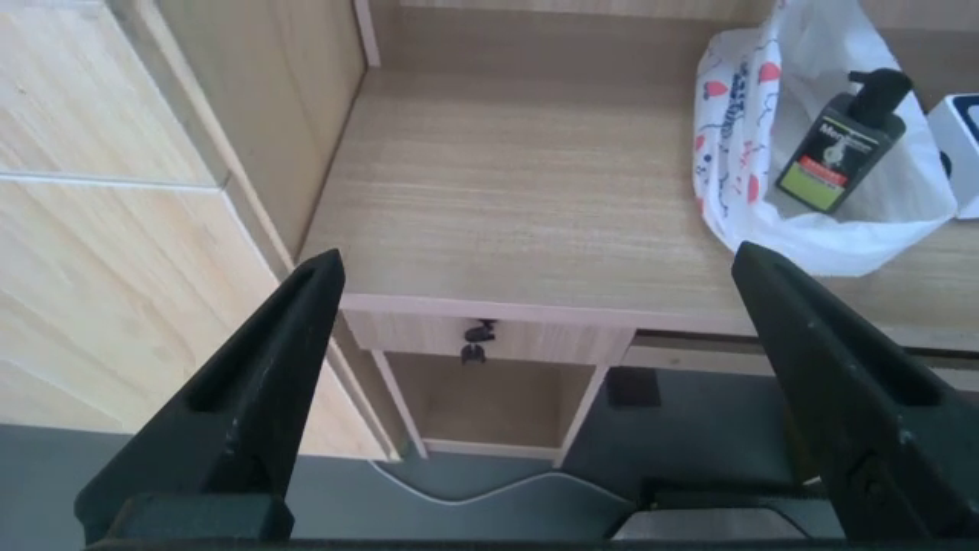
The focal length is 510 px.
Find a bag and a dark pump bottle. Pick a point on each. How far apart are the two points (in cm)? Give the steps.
Bag: at (773, 69), depth ≈ 45.6 cm
Dark pump bottle: at (858, 129), depth ≈ 41.2 cm
Gap across the image ≈ 8.1 cm
Depth gap = 45.6 − 41.2 = 4.4 cm
Straight-line distance = √(gap across the image² + depth gap²) = √(8.1² + 4.4²) = 9.2 cm
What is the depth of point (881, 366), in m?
0.091
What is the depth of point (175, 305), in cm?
47.8
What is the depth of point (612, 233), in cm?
46.0
